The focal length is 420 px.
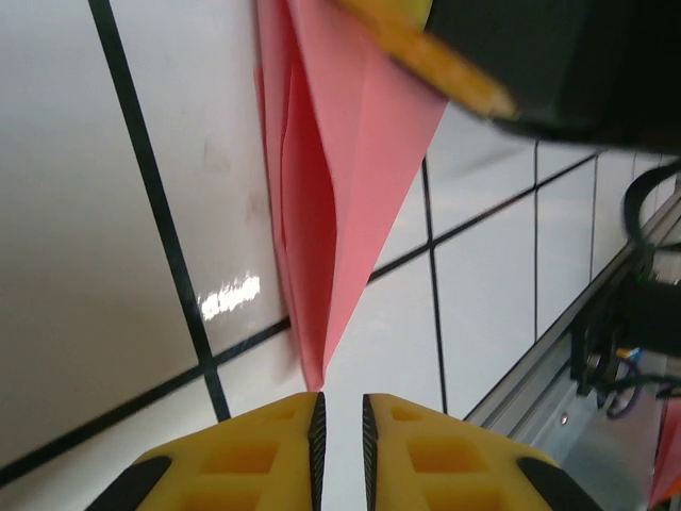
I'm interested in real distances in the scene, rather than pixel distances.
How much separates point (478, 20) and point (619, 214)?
1.129ft

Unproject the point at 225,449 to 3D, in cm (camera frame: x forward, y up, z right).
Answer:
(7.1, -3.2, -1.9)

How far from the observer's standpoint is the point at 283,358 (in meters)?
0.127

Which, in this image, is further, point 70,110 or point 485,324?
point 485,324

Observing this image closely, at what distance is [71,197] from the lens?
0.084 metres

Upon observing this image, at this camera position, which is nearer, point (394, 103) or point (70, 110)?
point (70, 110)

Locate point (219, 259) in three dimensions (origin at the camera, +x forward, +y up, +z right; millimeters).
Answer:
(108, 0, -30)

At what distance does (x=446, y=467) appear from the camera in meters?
0.070

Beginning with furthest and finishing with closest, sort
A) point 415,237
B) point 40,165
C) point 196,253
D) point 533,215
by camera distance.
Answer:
point 533,215 > point 415,237 > point 196,253 > point 40,165

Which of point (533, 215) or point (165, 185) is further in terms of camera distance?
point (533, 215)

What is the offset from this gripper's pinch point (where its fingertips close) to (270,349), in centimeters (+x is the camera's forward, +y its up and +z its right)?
(3.0, 0.7, -2.1)

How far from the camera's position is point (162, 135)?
0.094 meters

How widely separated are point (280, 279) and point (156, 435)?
0.166 feet

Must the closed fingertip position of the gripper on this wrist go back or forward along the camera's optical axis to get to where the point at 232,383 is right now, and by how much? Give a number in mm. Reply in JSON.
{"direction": "forward", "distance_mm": 22}

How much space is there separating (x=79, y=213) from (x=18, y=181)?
0.011 metres

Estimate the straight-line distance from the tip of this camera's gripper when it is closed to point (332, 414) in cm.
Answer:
5.5

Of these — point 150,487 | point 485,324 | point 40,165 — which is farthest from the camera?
point 485,324

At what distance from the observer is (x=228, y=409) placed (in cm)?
11.6

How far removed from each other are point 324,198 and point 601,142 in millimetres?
74

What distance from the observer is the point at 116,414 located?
0.096 metres

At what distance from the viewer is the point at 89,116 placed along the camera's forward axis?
84mm

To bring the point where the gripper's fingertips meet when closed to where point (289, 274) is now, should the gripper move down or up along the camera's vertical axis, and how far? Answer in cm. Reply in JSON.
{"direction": "up", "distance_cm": 3.0}

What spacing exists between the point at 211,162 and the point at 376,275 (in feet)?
0.236

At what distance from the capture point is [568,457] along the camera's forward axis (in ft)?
1.153

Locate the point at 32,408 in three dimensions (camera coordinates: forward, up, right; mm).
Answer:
(84, -30, -62)

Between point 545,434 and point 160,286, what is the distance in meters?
0.304

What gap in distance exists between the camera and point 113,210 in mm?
89
